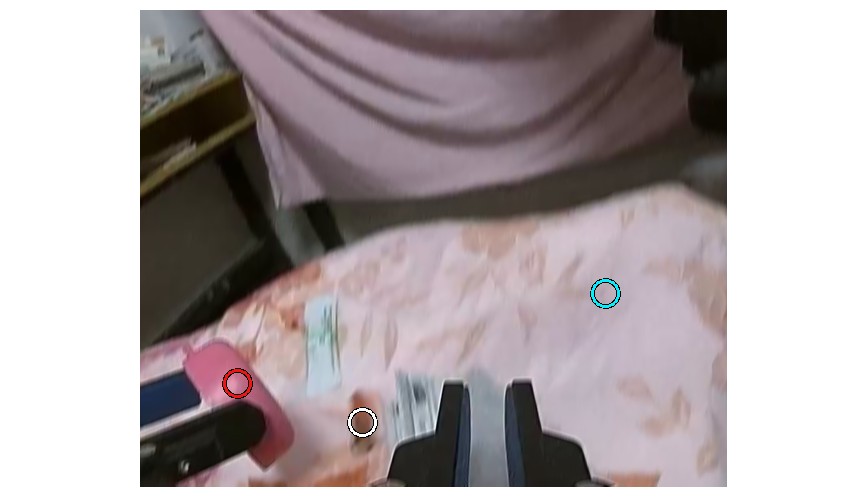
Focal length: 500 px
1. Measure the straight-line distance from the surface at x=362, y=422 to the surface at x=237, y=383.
82 mm.
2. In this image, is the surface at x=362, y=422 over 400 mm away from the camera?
Nope.
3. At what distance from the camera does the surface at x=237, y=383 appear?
175 mm.
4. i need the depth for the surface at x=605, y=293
225 mm.
